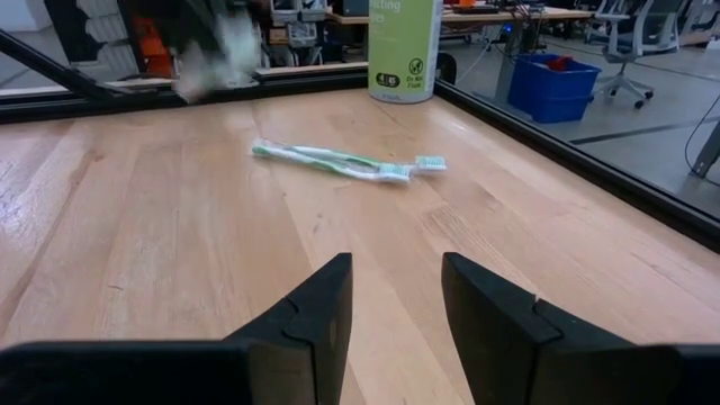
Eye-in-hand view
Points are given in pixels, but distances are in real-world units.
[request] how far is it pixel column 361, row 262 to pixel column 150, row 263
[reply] around 15.7 centimeters
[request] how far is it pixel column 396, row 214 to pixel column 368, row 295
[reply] around 9.7 centimeters
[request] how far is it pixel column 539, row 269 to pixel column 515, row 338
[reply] around 23.0 centimeters
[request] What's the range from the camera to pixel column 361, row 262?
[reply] around 27.1 centimeters
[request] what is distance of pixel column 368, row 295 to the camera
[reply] around 24.5 centimeters
